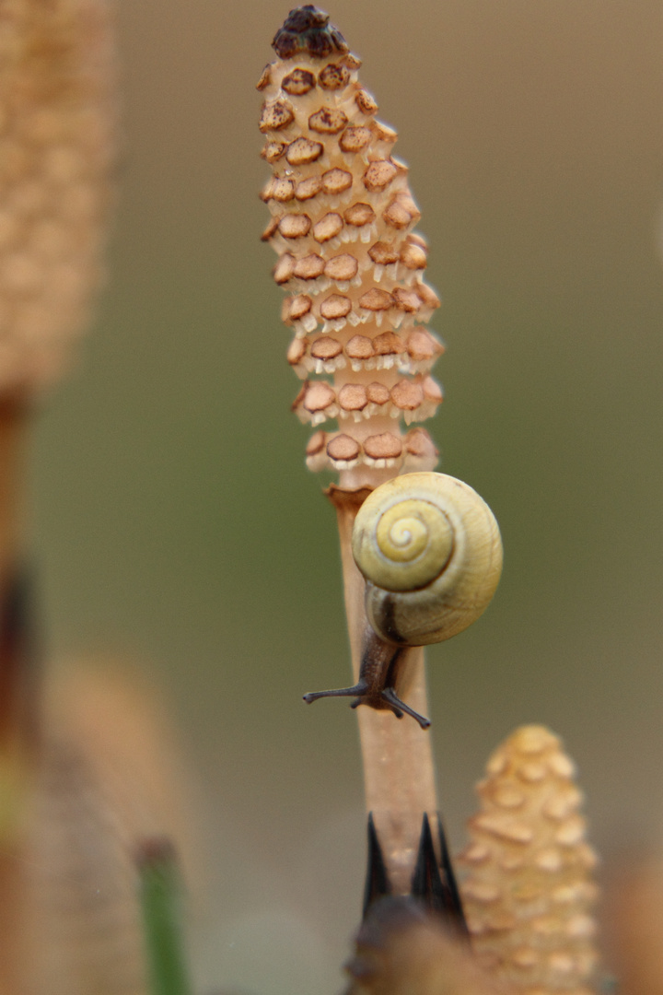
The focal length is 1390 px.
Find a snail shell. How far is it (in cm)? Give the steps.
Location: (425, 557)
Edges: (422, 645), (429, 474)
Apparent size = √((429 − 422)² + (645 − 474)²) = 171 px
Actual size ≈ 1.3 cm
Distance = focal length × actual size / apparent size = 1390 × 1.3 / 171 = 10.6 cm
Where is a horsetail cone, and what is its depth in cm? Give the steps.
Location: (345, 261)
Edges: (305, 6), (385, 475)
Apparent size = √((385 − 305)² + (475 − 6)²) = 476 px
Actual size ≈ 3.5 cm
Distance = focal length × actual size / apparent size = 1390 × 3.5 / 476 = 10.2 cm
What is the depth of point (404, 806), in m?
0.107
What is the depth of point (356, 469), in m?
0.109
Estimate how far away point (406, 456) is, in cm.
10.8
